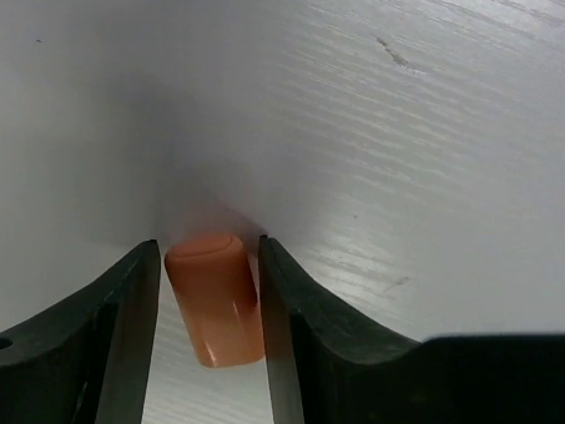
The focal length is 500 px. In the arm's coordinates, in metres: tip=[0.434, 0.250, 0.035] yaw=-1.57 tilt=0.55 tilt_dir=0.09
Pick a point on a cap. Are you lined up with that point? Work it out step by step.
Cap: pixel (212, 301)
Spot straight below the gripper: (208, 249)
Error right in the picture: about 0.003 m
Error up in the picture: about -0.009 m
Picture right, in the arm's axes = (cos(yaw), sin(yaw)) = (cos(-1.57), sin(-1.57)) = (0.001, -1.000)
Picture up, in the arm's axes = (-sin(yaw), cos(yaw)) = (1.000, 0.001)
Move = error right * picture right + error up * picture up = 0.003 * (0.001, -1.000) + (-0.009) * (1.000, 0.001) = (-0.009, -0.003) m
Target = tip + move = (0.434, 0.250) + (-0.009, -0.003) = (0.425, 0.247) m
Distance to move = sqrt((-0.009)^2 + (-0.003)^2) = 0.009 m
Lined up (within 0.02 m)? 0.009 < 0.02, so yes
